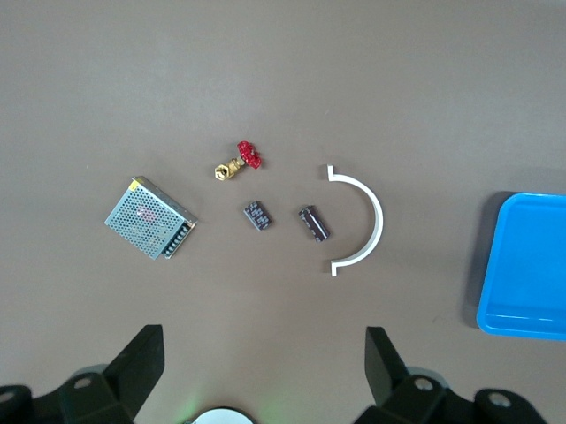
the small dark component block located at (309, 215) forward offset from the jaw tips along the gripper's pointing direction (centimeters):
43.0
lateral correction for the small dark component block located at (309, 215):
right
